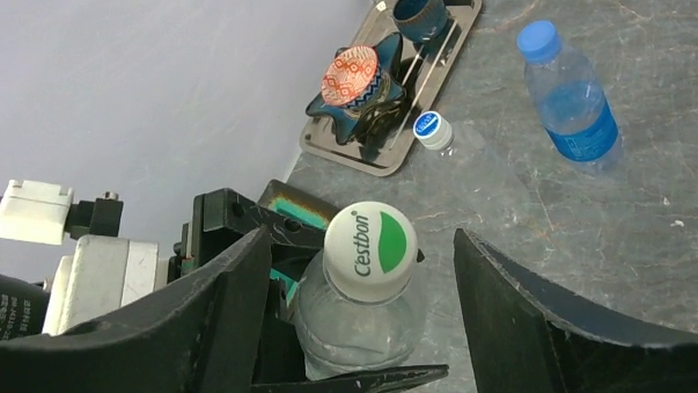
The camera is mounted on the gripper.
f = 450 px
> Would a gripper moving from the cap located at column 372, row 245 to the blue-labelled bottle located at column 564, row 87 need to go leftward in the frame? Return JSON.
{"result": "no"}
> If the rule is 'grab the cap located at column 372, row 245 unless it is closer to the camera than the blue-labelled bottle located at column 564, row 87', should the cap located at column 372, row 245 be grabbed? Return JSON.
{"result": "no"}
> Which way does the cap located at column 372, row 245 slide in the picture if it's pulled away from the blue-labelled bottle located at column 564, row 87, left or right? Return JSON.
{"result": "left"}
